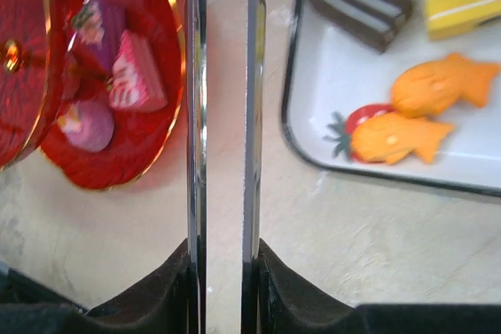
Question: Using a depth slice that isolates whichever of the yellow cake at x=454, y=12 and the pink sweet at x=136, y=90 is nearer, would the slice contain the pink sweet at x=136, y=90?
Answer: no

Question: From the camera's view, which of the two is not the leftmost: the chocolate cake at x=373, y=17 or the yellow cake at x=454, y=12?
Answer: the yellow cake

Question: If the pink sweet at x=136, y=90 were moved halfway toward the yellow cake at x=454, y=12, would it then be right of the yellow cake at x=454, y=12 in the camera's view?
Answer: no

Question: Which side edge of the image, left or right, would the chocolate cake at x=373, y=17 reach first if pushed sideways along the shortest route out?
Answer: right

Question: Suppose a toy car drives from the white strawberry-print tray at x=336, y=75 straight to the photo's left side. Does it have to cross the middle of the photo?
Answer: yes

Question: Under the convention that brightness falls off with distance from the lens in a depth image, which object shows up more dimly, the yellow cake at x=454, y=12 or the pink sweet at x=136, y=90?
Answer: the pink sweet

